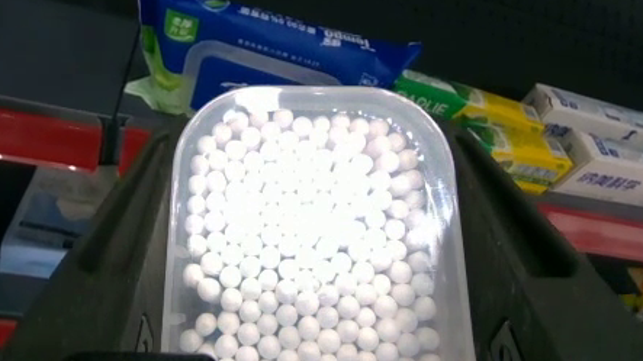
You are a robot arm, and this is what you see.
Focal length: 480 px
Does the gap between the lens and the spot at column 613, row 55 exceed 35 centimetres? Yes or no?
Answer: yes
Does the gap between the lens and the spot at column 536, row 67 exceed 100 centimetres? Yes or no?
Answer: no
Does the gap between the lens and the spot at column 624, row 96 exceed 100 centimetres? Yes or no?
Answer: no
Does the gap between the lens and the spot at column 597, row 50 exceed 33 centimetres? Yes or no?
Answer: yes
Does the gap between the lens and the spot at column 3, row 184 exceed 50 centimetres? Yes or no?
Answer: yes
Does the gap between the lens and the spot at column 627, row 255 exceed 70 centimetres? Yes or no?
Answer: no
